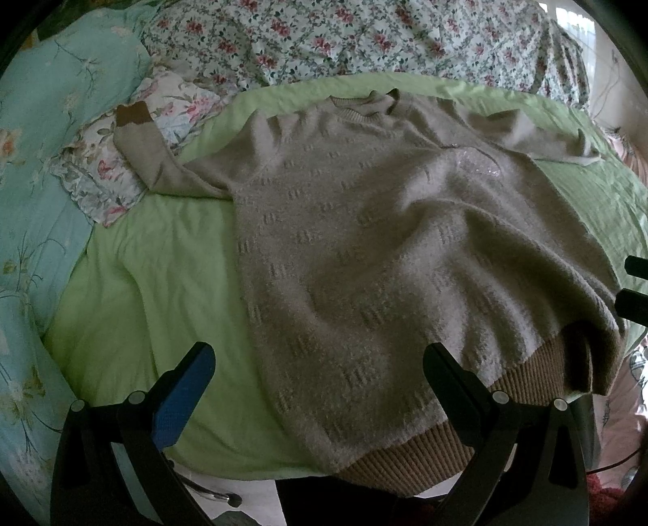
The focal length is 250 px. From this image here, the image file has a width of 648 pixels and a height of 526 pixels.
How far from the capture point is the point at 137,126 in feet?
1.13

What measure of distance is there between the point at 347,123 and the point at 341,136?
4.6 cm

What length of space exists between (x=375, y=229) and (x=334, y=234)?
4.1cm

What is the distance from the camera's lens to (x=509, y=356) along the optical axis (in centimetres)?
14.9

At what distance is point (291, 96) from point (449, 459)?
64.0 cm

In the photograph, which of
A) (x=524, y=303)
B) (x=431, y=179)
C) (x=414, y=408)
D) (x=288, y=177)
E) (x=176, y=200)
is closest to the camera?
(x=414, y=408)

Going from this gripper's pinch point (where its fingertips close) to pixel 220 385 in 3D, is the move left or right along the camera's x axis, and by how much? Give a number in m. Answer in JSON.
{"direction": "left", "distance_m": 0.087}

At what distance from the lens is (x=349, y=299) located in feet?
0.66

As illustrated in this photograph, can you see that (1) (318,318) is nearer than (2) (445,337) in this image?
No

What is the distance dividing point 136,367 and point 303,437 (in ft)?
0.64

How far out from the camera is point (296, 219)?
269 mm

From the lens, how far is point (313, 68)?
0.48 metres

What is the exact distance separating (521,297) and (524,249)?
0.04m

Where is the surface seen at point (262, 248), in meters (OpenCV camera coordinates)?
(-0.060, -0.025, 0.257)

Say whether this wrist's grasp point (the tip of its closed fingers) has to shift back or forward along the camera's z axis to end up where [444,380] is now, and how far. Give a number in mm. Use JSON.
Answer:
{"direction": "back", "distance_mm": 49}

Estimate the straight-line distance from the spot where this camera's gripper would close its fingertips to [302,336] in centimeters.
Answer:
7.2

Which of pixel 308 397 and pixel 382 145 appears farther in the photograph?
pixel 382 145

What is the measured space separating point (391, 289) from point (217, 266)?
0.601 feet

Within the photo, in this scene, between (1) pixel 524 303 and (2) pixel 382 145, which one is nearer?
(1) pixel 524 303

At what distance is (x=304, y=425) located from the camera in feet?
0.54

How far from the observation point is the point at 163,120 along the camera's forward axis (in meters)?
0.38

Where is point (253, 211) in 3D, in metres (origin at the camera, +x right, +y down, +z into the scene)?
(-0.080, -0.073, 0.288)

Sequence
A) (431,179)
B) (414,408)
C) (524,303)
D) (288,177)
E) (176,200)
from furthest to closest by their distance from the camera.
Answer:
(176,200), (288,177), (431,179), (524,303), (414,408)

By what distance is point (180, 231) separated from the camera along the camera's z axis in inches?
12.00

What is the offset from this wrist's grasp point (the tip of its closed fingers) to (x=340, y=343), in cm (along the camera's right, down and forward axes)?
(1.6, 2.0, 5.7)

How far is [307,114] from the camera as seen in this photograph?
1.278ft

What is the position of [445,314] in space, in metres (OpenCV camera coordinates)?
(0.096, 0.033, 0.172)
